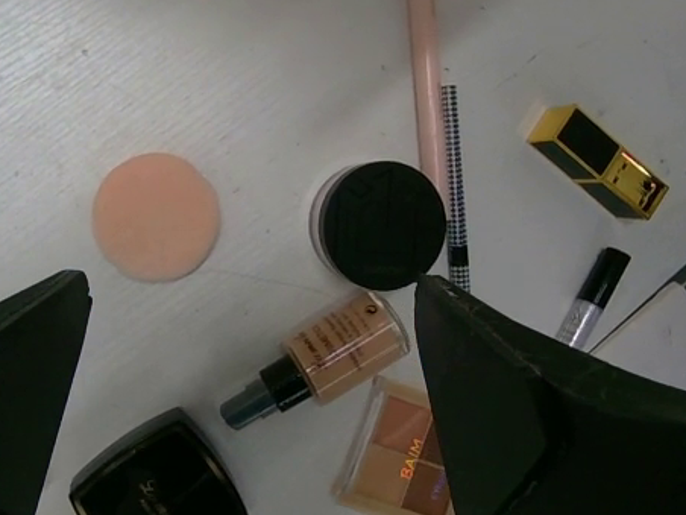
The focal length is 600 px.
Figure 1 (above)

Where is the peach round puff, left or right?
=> Left
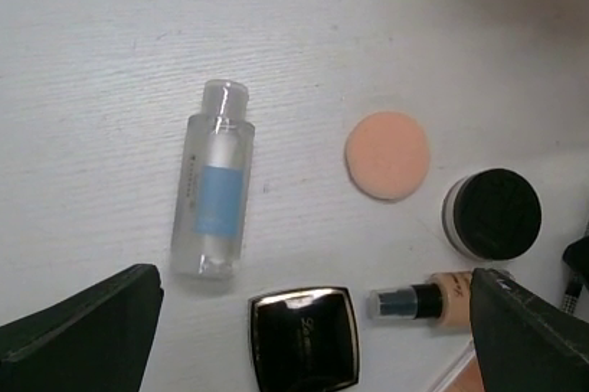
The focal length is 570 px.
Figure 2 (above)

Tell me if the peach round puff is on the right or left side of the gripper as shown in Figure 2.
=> Right
